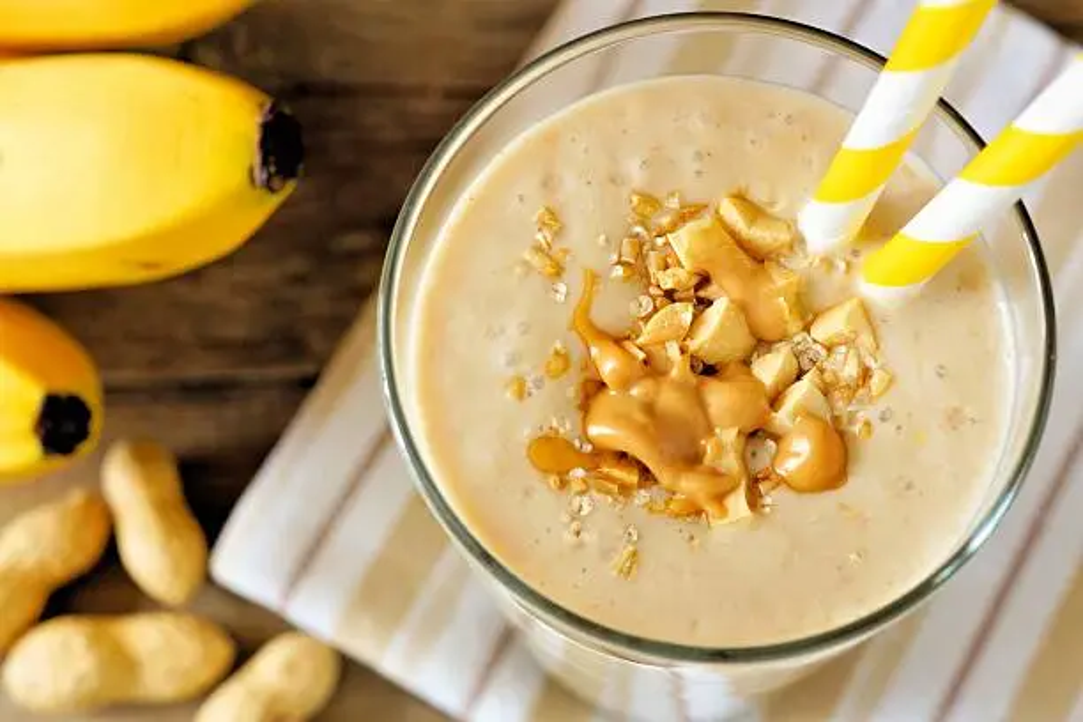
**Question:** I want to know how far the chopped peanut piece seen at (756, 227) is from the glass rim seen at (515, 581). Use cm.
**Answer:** 5.3 centimetres.

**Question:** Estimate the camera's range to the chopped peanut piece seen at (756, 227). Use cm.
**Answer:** 31.0 centimetres.

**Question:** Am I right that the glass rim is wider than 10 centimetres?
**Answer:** Nope.

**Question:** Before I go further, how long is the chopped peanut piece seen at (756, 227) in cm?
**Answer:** 1.1 centimetres.

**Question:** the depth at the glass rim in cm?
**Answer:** 29.7 centimetres.

